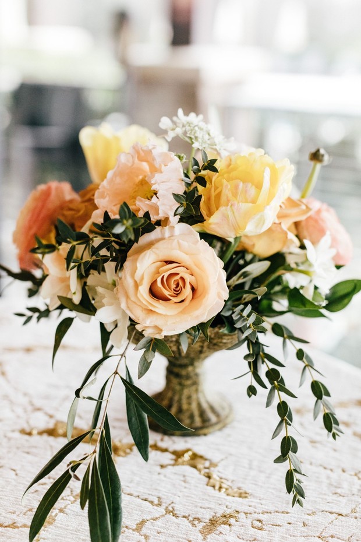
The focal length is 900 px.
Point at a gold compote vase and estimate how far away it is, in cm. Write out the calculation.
Position in the image: (193, 386)
Edges: (192, 435), (200, 334)
Apparent size = √((200 - 192)² + (435 - 334)²) = 101 px
True size ≈ 10.0 cm
Distance from the camera = focal length × true size / apparent size = 900 × 10.0 / 101 = 89.1 cm
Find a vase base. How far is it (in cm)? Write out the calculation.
Position in the image: (194, 423)
Edges: (149, 424), (233, 415)
Apparent size = √((233 - 149)² + (424 - 415)²) = 84 px
True size ≈ 8.5 cm
Distance from the camera = focal length × true size / apparent size = 900 × 8.5 / 84 = 91.1 cm
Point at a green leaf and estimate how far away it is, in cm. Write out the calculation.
Position in the image: (137, 423)
Edges: (126, 367), (146, 460)
Apparent size = √((146 - 126)² + (460 - 367)²) = 95 px
True size ≈ 7.9 cm
Distance from the camera = focal length × true size / apparent size = 900 × 7.9 / 95 = 74.8 cm
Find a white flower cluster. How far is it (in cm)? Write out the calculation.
Position in the image: (195, 133)
Edges: (161, 118), (233, 148)
Apparent size = √((233 - 161)² + (148 - 118)²) = 78 px
True size ≈ 6.8 cm
Distance from the camera = focal length × true size / apparent size = 900 × 6.8 / 78 = 78.5 cm
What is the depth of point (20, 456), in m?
0.851
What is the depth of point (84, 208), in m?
0.821
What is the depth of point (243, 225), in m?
0.728
